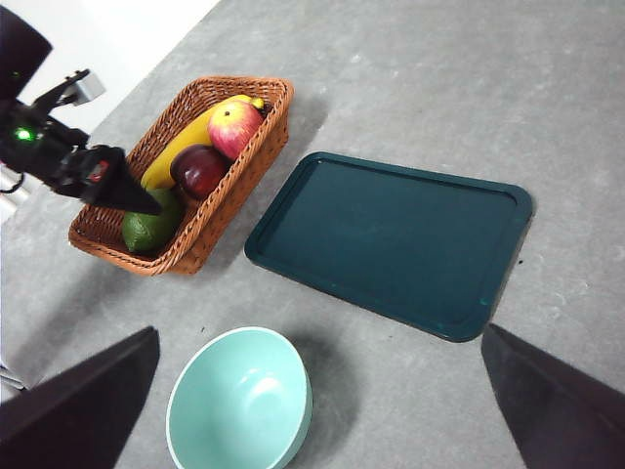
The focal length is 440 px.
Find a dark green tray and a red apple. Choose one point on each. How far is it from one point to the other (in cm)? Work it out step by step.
Dark green tray: pixel (392, 243), depth ~ 43.3 cm
Red apple: pixel (234, 126), depth ~ 52.2 cm
Offset across the image ~ 22.0 cm
Depth offset = 52.2 - 43.3 = 8.9 cm
Distance = sqrt(offset across the image**2 + depth offset**2) = sqrt(22.0**2 + 8.9**2) = 23.7 cm
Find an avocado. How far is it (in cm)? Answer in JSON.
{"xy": [146, 229], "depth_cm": 49.7}
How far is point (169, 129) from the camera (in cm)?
61.3
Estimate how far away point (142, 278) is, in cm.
53.2
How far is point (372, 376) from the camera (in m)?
0.370
